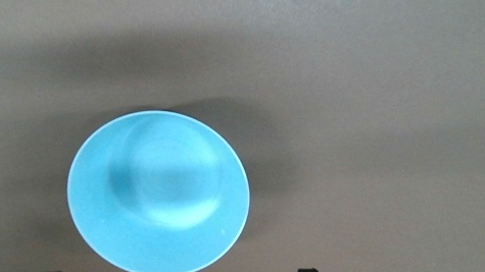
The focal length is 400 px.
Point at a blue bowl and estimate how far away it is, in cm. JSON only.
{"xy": [158, 194], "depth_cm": 31.2}
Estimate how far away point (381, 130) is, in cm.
29.2
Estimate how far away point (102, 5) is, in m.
0.27
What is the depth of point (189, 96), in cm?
28.8
